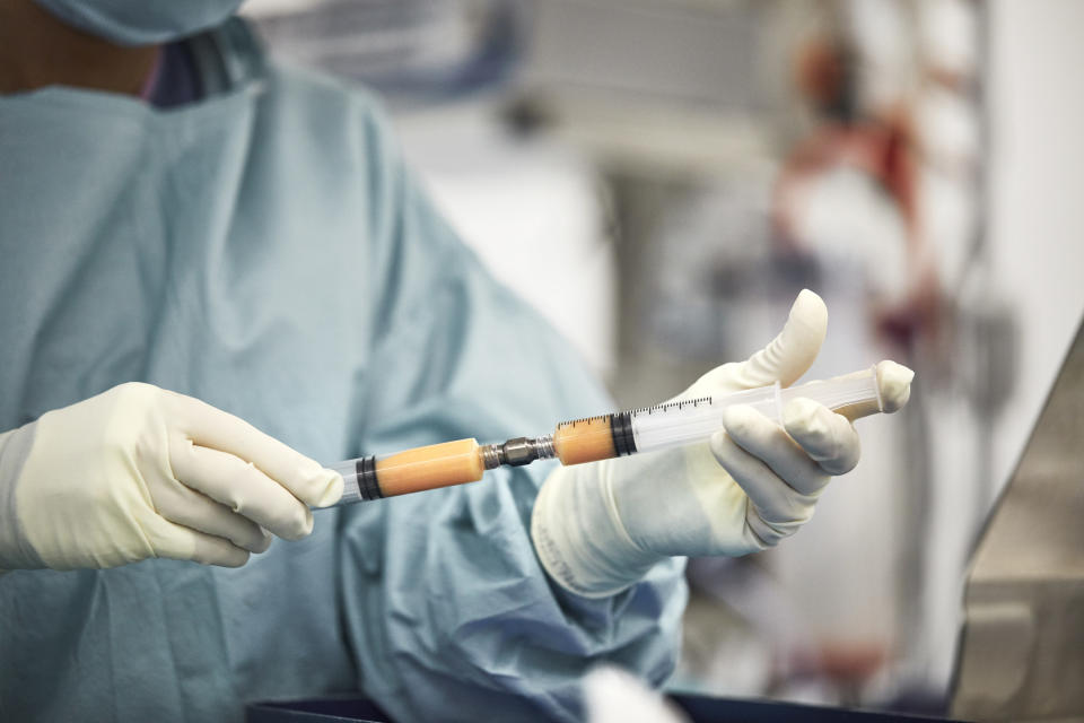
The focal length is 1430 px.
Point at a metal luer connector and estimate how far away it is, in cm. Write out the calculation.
Location: (517, 452)
Endpoints: (482, 458), (552, 445)
Span in the image = √((552 - 482)² + (458 - 445)²) = 71 px
Physical span ≈ 2.8 cm
Depth = focal length · physical span / span in the image = 1430 · 2.8 / 71 = 56.4 cm
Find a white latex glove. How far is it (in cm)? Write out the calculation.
Location: (707, 477)
Endpoints: (548, 572), (897, 365)
Span in the image = √((897 - 548)² + (572 - 365)²) = 406 px
Physical span ≈ 16.1 cm
Depth = focal length · physical span / span in the image = 1430 · 16.1 / 406 = 56.7 cm
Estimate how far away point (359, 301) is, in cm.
70.2
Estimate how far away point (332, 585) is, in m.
0.661
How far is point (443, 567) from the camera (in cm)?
64.1
